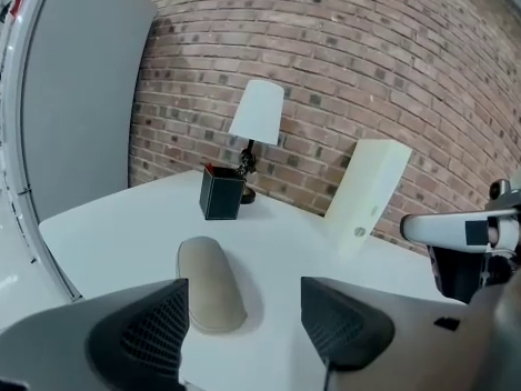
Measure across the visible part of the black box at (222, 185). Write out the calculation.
Real span ≈ 13.8 cm
Edge pixels: (218, 218), (225, 168)
Span in pixels = √((225 − 218)² + (218 − 168)²) = 50 px
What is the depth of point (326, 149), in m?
0.58
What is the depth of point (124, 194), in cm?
39.8
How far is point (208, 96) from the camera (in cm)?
62.6
